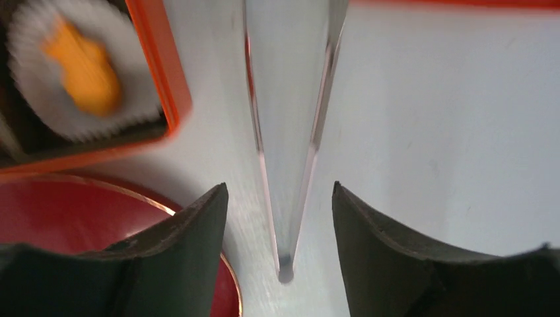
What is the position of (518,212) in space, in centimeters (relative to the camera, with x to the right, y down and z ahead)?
(26.2, 6.0, 31.4)

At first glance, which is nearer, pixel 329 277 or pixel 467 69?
pixel 467 69

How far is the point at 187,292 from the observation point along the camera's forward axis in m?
0.085

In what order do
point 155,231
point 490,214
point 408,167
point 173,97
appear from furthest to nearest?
point 490,214
point 408,167
point 173,97
point 155,231

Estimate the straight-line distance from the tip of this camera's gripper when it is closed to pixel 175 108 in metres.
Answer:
0.085

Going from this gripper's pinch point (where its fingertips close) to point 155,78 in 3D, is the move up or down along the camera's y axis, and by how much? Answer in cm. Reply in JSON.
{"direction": "up", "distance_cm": 6.3}

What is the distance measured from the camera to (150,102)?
0.205 m

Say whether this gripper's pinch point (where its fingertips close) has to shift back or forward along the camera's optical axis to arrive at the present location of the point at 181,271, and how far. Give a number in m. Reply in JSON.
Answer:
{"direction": "back", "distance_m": 0.070}

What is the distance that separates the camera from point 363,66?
231mm

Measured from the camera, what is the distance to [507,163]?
11.23 inches

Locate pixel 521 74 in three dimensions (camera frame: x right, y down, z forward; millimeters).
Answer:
(212, -75, 249)

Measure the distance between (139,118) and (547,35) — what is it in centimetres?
33.7

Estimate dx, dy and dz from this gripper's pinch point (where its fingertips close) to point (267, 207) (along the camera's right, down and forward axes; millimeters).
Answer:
(-13, 29, 122)

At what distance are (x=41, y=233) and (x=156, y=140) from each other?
0.174m

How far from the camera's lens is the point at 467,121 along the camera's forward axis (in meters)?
0.261

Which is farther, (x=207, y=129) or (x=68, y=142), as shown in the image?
(x=207, y=129)

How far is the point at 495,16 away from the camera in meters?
0.227

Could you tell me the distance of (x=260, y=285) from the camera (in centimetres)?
31.0

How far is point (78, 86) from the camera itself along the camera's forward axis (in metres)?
0.191

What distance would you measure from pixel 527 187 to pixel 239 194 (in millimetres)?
305

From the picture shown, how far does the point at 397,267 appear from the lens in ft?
0.218

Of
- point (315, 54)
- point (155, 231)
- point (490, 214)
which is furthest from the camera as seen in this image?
point (490, 214)

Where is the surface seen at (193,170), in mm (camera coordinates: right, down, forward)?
(-78, 11, 248)

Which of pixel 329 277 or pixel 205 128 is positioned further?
pixel 329 277

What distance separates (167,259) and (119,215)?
0.219m

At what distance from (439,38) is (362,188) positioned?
0.144 meters

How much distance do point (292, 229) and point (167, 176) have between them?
0.425 feet
